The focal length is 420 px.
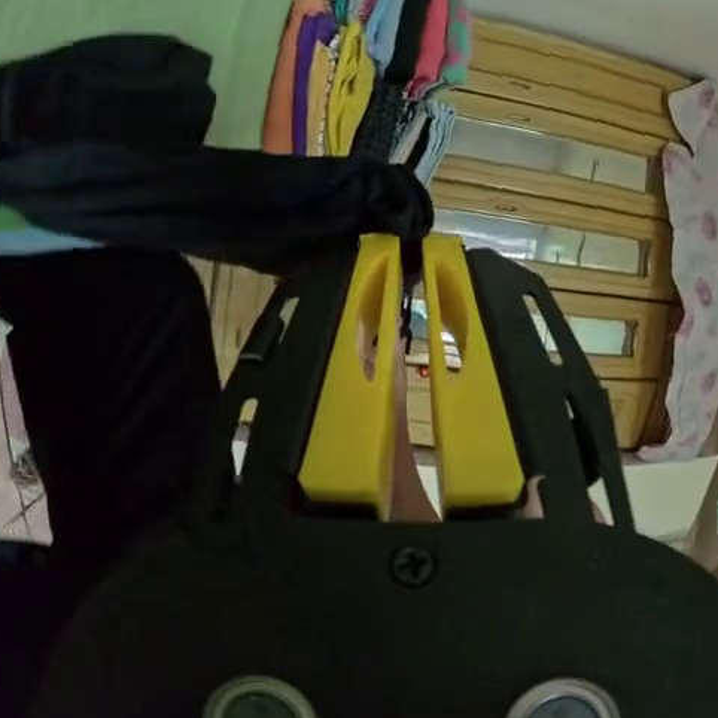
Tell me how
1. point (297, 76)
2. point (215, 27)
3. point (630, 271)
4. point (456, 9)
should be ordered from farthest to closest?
point (630, 271), point (456, 9), point (297, 76), point (215, 27)

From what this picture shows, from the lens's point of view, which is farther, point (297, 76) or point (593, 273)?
point (593, 273)

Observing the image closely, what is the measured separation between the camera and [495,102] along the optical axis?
5.136 ft

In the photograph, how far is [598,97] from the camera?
60.47 inches

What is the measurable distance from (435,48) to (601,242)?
123.8cm

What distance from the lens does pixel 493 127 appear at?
5.386 feet

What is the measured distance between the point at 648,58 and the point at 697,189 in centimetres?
75.4

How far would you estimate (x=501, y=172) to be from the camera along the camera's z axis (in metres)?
1.695

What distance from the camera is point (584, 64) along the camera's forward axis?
1.495 metres

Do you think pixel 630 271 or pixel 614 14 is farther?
pixel 630 271

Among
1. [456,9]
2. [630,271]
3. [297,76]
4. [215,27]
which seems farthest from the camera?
[630,271]

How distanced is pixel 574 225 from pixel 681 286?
648 millimetres

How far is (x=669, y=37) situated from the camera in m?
1.196

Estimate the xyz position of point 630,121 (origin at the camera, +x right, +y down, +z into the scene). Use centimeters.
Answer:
(134.9, -111.6, 155.3)

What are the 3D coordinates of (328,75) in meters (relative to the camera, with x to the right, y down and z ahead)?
(-0.082, -0.598, 0.764)

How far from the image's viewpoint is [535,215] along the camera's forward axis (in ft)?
5.744

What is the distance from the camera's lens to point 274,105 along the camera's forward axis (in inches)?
29.71

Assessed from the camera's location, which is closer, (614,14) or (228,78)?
(228,78)

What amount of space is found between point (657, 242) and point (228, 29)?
2.116 m

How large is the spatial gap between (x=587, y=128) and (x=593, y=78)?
28.5 centimetres

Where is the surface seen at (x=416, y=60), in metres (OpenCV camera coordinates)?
(0.180, -1.024, 1.196)

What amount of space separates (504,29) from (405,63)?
77.3 centimetres

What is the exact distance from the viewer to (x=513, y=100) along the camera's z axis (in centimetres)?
156.1
